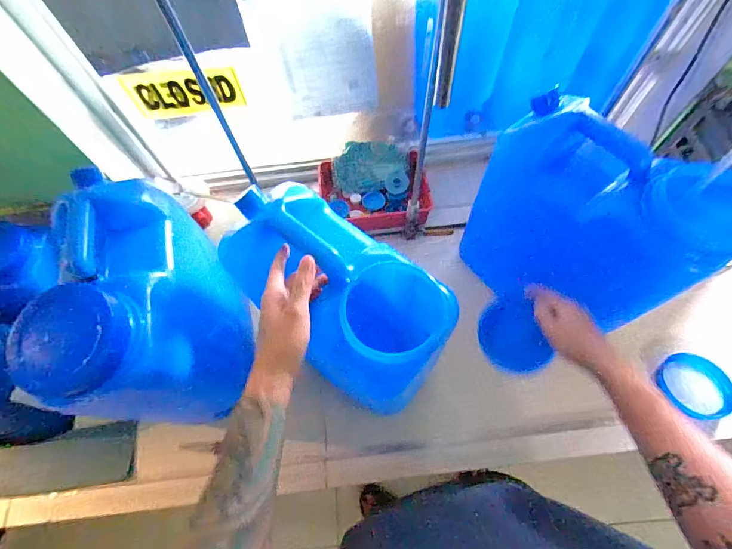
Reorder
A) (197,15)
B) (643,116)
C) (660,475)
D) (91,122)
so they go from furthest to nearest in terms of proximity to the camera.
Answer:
(643,116) → (91,122) → (197,15) → (660,475)

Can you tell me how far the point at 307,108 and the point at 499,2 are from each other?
0.452 metres

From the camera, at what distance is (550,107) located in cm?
52.3

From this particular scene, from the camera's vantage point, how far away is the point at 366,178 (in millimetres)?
935

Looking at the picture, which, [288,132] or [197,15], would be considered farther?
[288,132]

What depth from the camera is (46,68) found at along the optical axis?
63.5 centimetres

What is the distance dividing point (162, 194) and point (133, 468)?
1.768 ft

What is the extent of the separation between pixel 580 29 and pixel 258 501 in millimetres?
1007

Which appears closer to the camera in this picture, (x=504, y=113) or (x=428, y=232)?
(x=428, y=232)

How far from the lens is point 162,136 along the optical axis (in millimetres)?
843

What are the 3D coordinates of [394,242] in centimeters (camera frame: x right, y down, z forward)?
(7.0, -7.8, 91.1)

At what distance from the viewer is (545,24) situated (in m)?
0.741

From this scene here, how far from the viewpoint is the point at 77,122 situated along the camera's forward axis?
70.0 cm

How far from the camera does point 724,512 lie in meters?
0.325

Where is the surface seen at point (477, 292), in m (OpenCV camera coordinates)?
(0.241, 0.039, 0.802)

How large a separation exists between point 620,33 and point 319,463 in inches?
43.08

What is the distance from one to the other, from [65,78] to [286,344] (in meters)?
0.697

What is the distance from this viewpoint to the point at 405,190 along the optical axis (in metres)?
0.923

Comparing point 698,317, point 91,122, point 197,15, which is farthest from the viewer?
point 698,317

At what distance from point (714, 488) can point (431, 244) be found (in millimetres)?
613

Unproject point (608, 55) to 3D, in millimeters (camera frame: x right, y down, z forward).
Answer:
(553, -500, 849)

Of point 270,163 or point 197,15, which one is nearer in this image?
point 197,15

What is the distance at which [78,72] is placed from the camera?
2.228ft
